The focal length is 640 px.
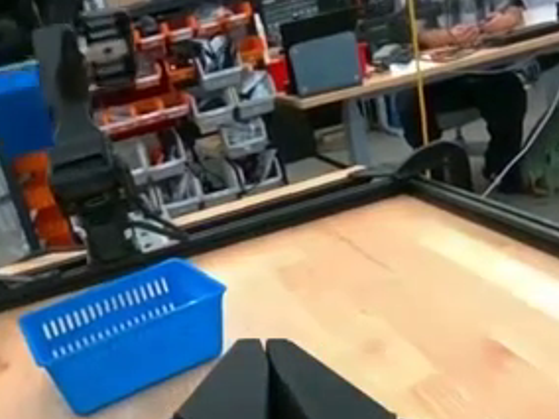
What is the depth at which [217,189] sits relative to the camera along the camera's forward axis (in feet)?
7.626

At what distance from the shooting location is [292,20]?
7.381 feet

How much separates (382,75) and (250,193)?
62.4cm

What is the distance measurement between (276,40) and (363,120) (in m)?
0.473

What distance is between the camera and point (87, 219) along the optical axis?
71.3cm

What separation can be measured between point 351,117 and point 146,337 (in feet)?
7.158

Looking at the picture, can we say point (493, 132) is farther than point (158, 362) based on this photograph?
Yes

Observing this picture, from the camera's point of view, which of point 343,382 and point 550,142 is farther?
point 550,142

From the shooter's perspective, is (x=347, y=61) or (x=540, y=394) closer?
(x=540, y=394)

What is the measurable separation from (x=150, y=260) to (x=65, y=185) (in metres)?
0.130

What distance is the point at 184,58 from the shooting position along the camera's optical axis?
2239 mm

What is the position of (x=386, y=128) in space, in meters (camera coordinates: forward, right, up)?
(3.095, 0.487, 0.370)

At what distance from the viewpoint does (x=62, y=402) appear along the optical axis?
0.480m

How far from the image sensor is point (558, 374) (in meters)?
0.403

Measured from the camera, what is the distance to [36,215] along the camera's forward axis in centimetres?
250.4

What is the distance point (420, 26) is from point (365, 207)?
6.652ft

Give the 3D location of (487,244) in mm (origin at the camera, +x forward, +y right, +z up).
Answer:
(606, 186, -34)

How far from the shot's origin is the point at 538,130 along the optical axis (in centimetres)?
282.5

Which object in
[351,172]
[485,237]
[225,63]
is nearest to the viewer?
[485,237]

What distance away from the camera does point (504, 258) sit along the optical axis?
571 mm

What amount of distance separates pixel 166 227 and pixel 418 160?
31.2 cm

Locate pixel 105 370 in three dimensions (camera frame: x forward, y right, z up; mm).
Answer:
(451, -128, -118)

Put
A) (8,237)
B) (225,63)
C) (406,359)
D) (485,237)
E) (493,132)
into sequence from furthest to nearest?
(493,132) → (8,237) → (225,63) → (485,237) → (406,359)
